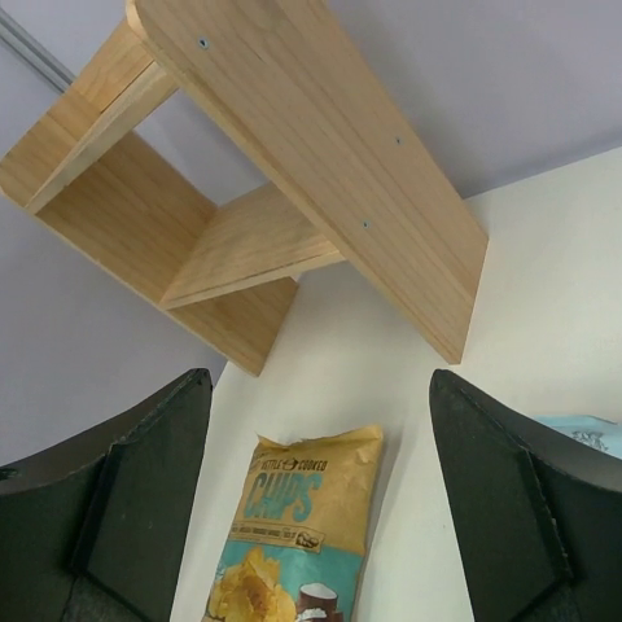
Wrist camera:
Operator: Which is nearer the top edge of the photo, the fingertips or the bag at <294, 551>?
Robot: the fingertips
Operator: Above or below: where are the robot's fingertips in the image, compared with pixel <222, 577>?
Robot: above
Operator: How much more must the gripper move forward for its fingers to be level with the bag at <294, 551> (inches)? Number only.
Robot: 2.5
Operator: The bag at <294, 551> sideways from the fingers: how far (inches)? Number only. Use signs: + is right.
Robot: -1.1
